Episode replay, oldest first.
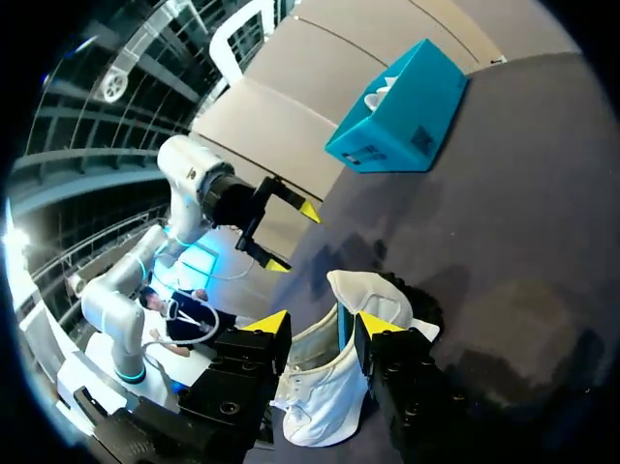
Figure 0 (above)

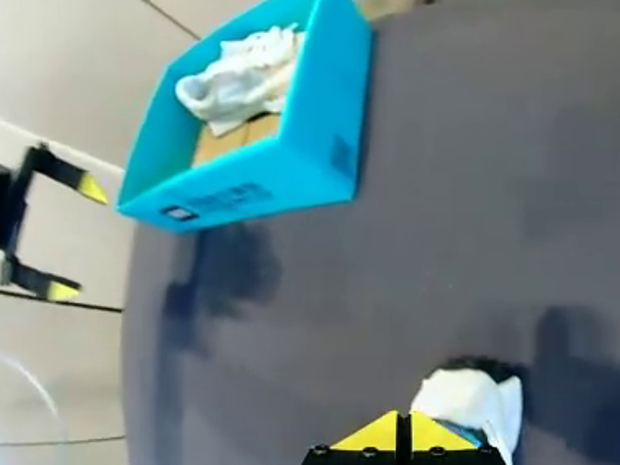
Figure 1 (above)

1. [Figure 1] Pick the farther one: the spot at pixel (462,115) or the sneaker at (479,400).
spot at pixel (462,115)
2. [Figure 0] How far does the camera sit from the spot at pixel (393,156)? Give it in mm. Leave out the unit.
357
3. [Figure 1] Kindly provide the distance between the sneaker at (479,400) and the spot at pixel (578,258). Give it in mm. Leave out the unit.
171
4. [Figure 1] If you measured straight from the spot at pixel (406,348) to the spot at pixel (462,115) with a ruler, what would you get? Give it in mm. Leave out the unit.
267
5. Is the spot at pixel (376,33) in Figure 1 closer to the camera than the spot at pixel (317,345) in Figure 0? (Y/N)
N
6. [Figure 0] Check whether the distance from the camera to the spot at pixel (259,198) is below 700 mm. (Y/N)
Y
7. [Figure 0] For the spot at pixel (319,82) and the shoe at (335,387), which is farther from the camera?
spot at pixel (319,82)
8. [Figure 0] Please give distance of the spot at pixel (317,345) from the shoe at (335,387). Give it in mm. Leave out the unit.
69
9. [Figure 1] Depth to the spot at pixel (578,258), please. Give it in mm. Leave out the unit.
242
